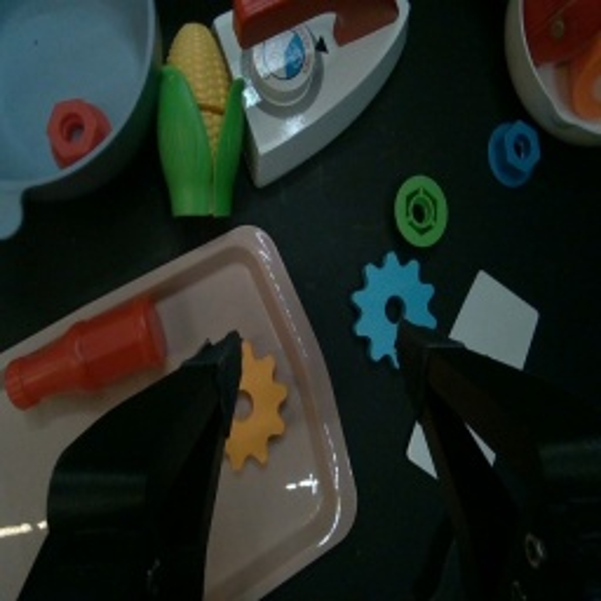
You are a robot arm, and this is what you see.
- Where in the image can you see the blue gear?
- <390, 308>
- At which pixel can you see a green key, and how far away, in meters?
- Green key not visible
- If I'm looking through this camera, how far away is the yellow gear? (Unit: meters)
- 0.210 meters
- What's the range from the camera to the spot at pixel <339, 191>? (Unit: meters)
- 0.237 meters
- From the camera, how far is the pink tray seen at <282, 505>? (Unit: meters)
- 0.212 meters
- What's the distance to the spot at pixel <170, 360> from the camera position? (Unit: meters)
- 0.213 meters
